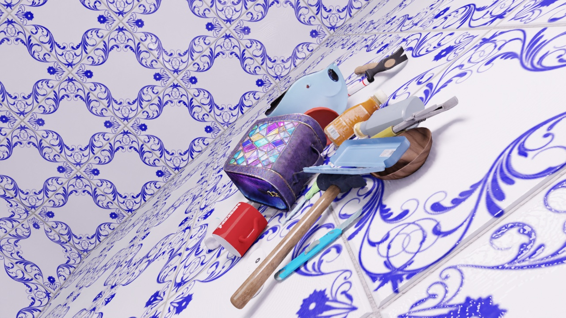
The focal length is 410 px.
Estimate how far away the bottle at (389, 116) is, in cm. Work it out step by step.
Edge pixels: (354, 132), (422, 101)
True size across the line of sight ≈ 15.5 cm
Apparent size = sqrt((422 - 354)^2 + (132 - 101)^2) = 75 px
Distance from the camera = focal length * true size / apparent size = 410 * 15.5 / 75 = 84.7 cm
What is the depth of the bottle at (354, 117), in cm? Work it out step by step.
Edge pixels: (327, 142), (386, 96)
True size across the line of sight ≈ 18.1 cm
Apparent size = sqrt((386 - 327)^2 + (142 - 96)^2) = 75 px
Distance from the camera = focal length * true size / apparent size = 410 * 18.1 / 75 = 98.9 cm
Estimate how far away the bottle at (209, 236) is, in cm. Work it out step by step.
Edge pixels: (213, 218), (211, 250)
True size across the line of sight ≈ 8.7 cm
Apparent size = sqrt((213 - 211)^2 + (250 - 218)^2) = 32 px
Distance from the camera = focal length * true size / apparent size = 410 * 8.7 / 32 = 111.5 cm
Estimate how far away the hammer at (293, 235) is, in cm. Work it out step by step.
Edge pixels: (230, 302), (358, 174)
True size across the line of sight ≈ 32.1 cm
Apparent size = sqrt((358 - 230)^2 + (302 - 174)^2) = 181 px
Distance from the camera = focal length * true size / apparent size = 410 * 32.1 / 181 = 72.7 cm
